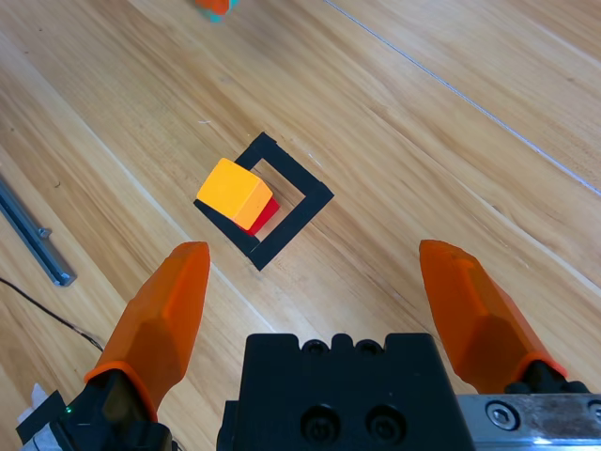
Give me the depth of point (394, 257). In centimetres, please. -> 33.3cm
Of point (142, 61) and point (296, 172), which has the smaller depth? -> Point (296, 172)
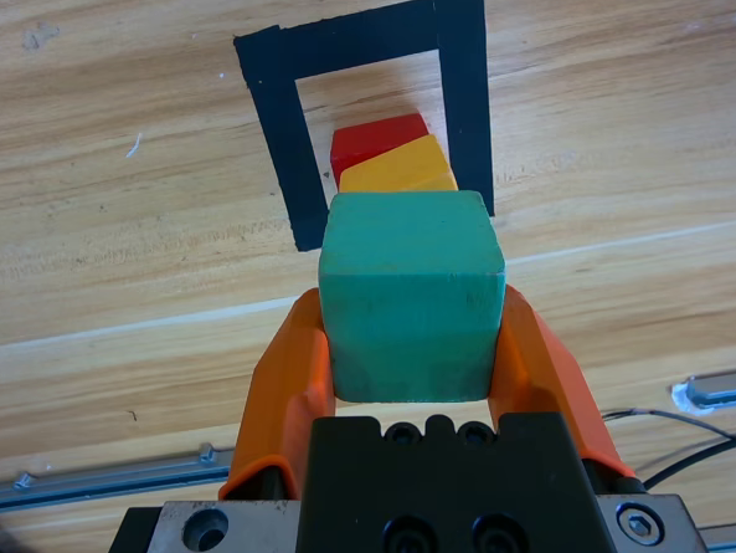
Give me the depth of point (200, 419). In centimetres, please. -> 32.1cm
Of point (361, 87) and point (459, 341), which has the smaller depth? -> Point (459, 341)
